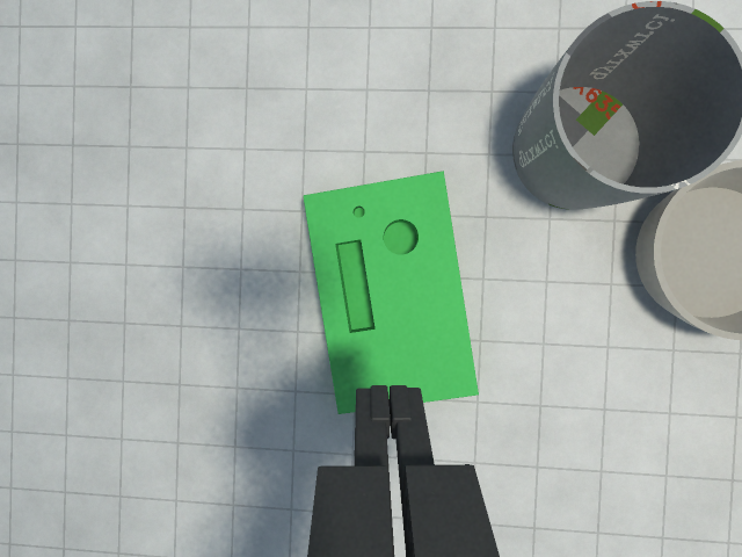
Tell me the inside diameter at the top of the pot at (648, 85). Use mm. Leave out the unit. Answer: 96
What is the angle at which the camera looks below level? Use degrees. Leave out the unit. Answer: 87
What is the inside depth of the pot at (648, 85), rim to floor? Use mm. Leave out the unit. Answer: 74
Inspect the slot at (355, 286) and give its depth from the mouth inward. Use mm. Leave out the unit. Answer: 15
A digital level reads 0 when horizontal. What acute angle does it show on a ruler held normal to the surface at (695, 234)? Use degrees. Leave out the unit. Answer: 90
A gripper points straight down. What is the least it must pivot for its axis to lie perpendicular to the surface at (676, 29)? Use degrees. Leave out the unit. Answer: 89
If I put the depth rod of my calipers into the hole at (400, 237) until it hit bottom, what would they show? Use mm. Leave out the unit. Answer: 14
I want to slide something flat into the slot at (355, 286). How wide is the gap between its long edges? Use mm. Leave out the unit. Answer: 19
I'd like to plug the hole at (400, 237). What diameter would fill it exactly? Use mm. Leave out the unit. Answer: 26
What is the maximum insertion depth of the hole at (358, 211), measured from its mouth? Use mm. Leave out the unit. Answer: 7
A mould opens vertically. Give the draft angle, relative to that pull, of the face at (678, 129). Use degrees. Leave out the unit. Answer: 4
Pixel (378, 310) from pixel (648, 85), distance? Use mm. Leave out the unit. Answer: 237
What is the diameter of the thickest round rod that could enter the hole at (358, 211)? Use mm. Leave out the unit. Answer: 8
